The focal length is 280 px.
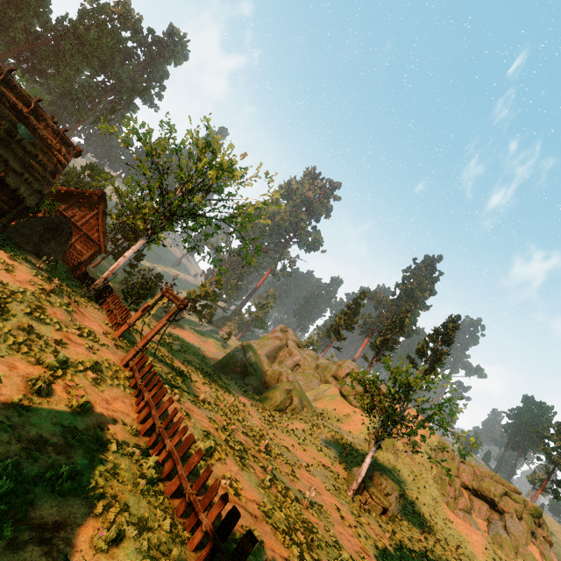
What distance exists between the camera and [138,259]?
154 feet

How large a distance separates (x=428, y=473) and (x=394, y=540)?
15877mm

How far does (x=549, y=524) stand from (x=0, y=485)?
8941 cm

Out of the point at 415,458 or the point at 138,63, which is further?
the point at 138,63

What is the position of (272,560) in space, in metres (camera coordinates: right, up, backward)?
(-0.22, -7.51, -7.52)

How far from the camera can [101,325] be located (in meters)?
14.9

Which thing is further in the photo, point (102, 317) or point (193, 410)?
point (102, 317)

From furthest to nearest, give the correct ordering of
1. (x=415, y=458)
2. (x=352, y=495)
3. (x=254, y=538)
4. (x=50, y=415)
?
(x=415, y=458)
(x=352, y=495)
(x=50, y=415)
(x=254, y=538)

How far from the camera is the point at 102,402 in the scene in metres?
9.02

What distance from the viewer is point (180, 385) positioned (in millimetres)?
15828

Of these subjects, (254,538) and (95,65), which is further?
(95,65)

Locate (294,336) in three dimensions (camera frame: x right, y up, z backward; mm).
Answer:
(2573, -10542, -53125)

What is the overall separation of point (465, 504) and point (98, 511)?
1335 inches

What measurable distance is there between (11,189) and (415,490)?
1557 inches

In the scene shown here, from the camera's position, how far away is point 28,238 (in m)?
18.1

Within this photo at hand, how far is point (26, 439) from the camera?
6.27 m

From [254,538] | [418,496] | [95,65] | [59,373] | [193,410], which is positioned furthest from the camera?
[95,65]

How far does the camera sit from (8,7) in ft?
162

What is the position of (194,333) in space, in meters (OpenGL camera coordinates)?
(-15.24, -9.36, -49.50)

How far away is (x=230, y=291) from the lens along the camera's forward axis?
76625 mm

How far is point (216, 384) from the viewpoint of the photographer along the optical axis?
25.6 meters

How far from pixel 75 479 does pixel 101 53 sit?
80018 mm

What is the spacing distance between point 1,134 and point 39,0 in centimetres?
6387
